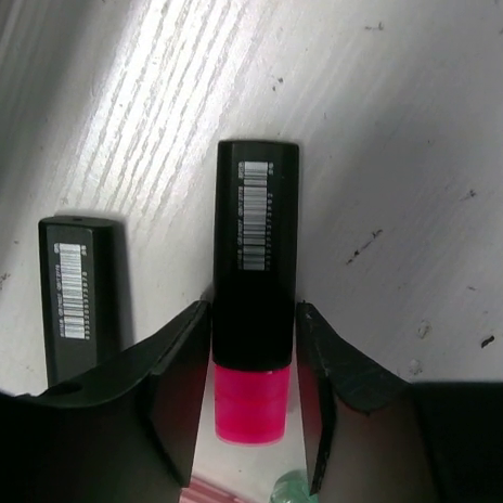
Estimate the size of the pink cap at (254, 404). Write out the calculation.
True size ≈ 2.5 cm
Edges: (215, 404), (286, 405)
Apparent size = √((286 − 215)² + (405 − 404)²) = 71 px
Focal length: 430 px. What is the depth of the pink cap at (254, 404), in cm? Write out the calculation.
Depth = focal length × true size / apparent size = 430 × 2.5 / 71 = 15.1 cm
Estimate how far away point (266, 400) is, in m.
0.145
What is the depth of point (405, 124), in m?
0.128
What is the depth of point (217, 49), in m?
0.121
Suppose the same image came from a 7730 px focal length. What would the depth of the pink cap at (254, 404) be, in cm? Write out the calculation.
Depth = focal length × true size / apparent size = 7730 × 2.5 / 71 = 272.2 cm
